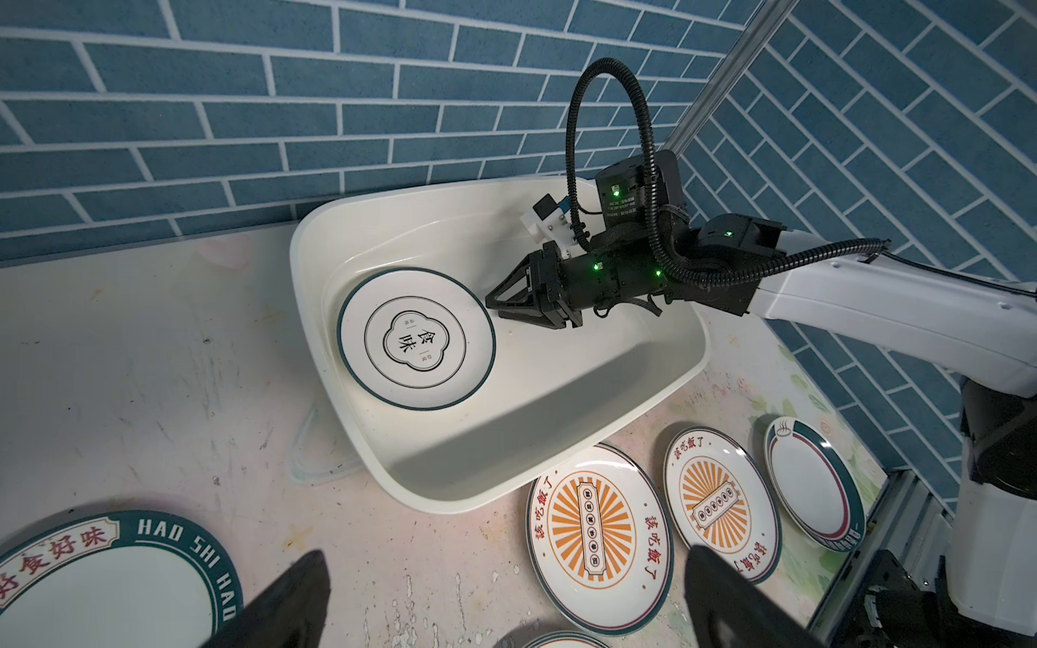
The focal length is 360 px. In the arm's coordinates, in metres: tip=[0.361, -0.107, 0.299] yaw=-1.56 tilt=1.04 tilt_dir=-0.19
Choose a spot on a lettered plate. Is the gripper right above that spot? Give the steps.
Lettered plate: pixel (599, 538)
Spot straight below the gripper: (397, 586)
Offset right in the image ≈ 0.213 m
Offset up in the image ≈ 0.042 m
Image right, in the arm's axes = (cos(yaw), sin(yaw)) = (cos(-1.56), sin(-1.56)) = (0.011, -1.000)
Image up, in the arm's axes = (-sin(yaw), cos(yaw)) = (1.000, 0.011)
Move = offset right * image right + offset up * image up = 0.213 * (0.011, -1.000) + 0.042 * (1.000, 0.011) = (0.044, -0.213) m
Goal = tip + move = (0.361, -0.107) + (0.044, -0.213) = (0.405, -0.320) m
Length of the move = sqrt(0.044^2 + (-0.213)^2) = 0.217 m
Lined up (within 0.02 m)? 0.217 >= 0.02, so no
